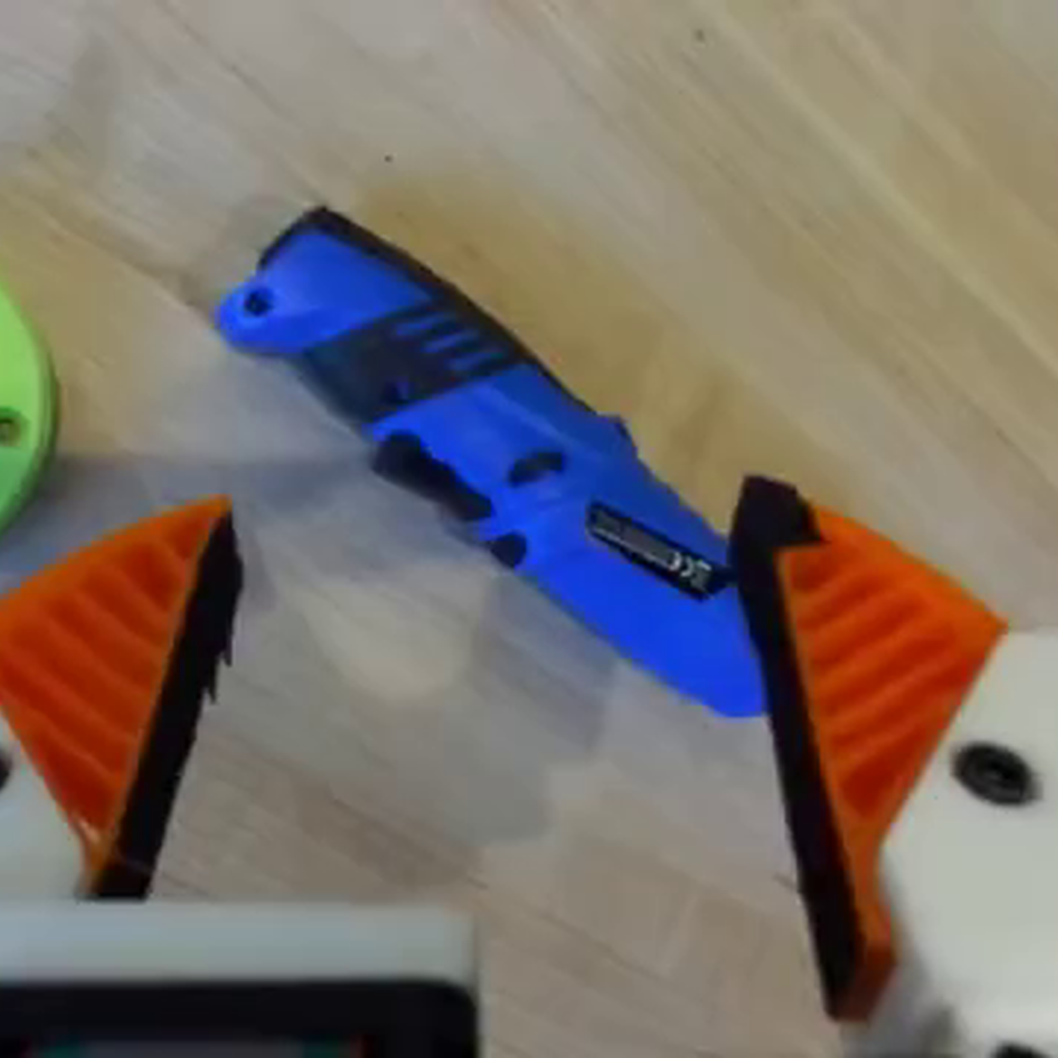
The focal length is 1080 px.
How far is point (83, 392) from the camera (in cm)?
28.2
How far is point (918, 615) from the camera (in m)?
0.143
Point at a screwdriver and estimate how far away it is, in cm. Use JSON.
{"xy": [489, 456], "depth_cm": 28.8}
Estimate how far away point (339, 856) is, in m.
0.304
